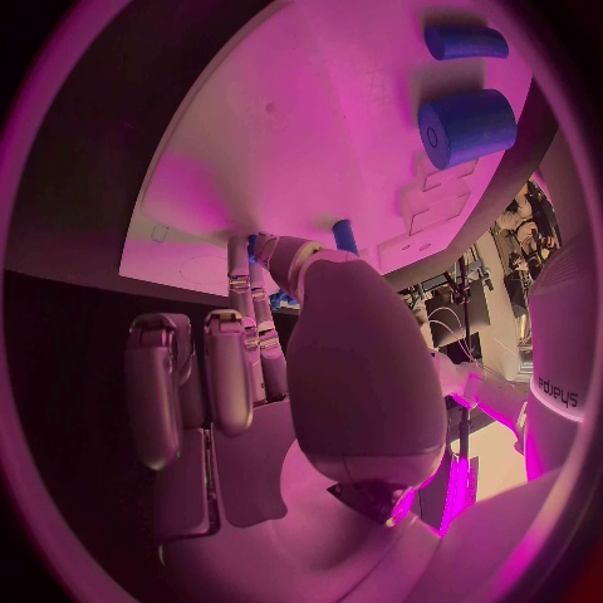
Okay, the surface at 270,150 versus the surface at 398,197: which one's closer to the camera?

Looks like the surface at 270,150.

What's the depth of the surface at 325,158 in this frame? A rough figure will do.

The depth is 4 in.

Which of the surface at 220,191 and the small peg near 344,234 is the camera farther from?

It's the small peg near 344,234.

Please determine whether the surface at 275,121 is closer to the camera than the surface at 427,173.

Yep

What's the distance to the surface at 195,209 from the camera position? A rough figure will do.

Its depth is about 4 in.

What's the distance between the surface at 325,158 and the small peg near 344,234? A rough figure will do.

Looks like 2 in.

